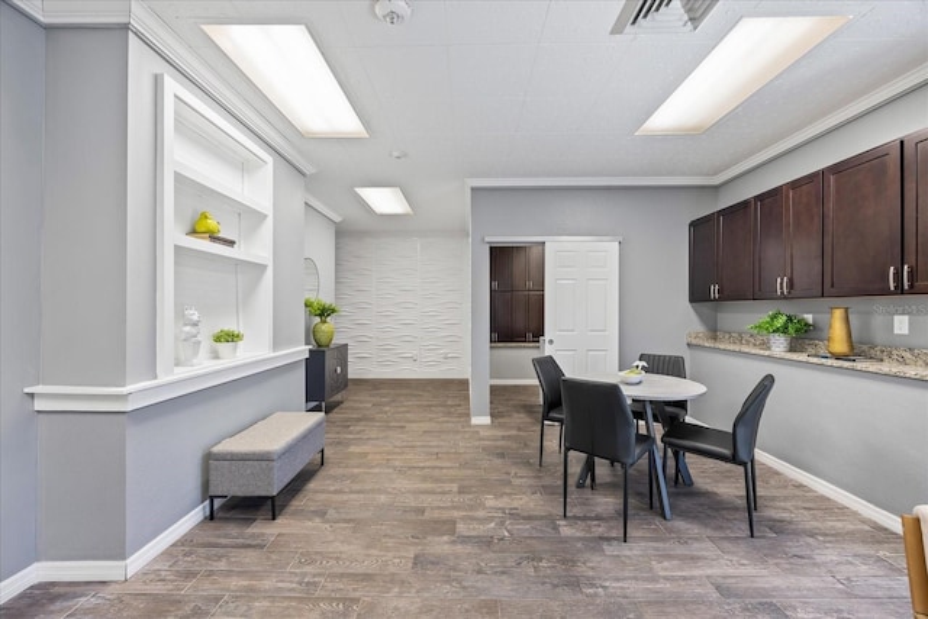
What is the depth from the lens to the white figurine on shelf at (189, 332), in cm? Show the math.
Edges: (191, 306), (188, 366)
Physical size across the view: about 38.2 cm
Size in pixels = sqrt((191 - 188)^2 + (366 - 306)^2) = 60 px
Focal length: about 410 px
Distance from the camera = focal length * physical size / size in pixels = 410 * 38.2 / 60 = 261.0 cm
